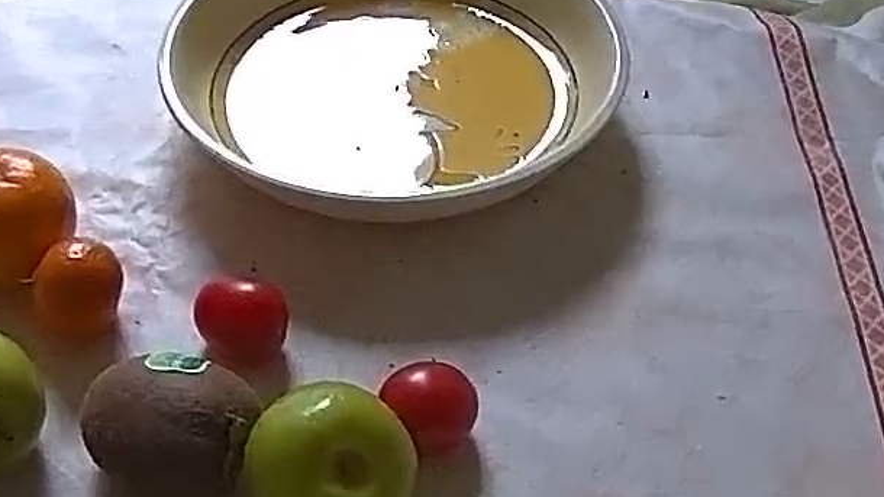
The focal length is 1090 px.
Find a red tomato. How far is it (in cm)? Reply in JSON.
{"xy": [434, 394], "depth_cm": 35.3}
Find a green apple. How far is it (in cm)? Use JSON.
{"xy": [328, 460], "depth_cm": 31.3}
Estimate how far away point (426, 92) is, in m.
0.475
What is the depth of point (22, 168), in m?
0.394
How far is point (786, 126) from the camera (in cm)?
47.5
